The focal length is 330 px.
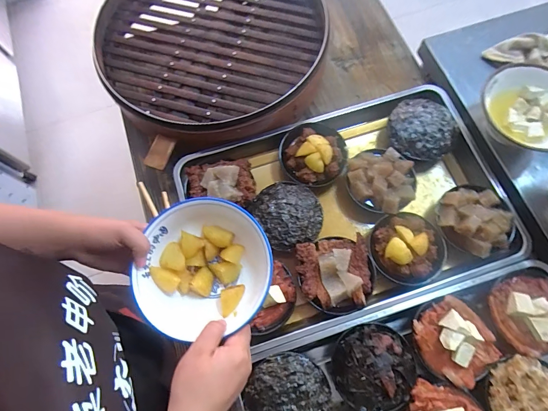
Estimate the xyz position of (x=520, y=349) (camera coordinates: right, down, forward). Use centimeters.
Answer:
(40.5, 23.7, 54.1)

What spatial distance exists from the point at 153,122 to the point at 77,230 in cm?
32.4

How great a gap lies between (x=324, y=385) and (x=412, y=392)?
0.455ft

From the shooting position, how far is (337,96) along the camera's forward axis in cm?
77.0

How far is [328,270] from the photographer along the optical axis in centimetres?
57.6

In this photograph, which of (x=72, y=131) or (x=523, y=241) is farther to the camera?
(x=72, y=131)

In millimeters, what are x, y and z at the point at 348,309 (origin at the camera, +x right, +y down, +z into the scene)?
(130, 181, 572)

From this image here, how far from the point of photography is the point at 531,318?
530 millimetres

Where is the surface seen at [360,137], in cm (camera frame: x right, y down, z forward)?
(19.1, -14.8, 72.4)

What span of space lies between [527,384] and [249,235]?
1.669 feet

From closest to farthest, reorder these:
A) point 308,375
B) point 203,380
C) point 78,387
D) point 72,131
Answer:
1. point 78,387
2. point 203,380
3. point 308,375
4. point 72,131

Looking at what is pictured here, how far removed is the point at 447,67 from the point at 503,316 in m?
0.552

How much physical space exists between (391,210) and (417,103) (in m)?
0.244

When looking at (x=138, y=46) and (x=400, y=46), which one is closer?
(x=138, y=46)

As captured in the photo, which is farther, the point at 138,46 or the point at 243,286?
the point at 138,46

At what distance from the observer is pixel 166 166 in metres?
0.668

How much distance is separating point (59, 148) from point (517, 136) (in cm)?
176.7

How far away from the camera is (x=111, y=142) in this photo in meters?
1.581

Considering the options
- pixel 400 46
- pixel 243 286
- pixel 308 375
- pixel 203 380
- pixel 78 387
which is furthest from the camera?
pixel 400 46

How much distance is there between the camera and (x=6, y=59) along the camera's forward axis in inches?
53.42

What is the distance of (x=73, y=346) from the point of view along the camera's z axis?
0.762 ft

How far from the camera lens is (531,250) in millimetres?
592

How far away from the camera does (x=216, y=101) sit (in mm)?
681
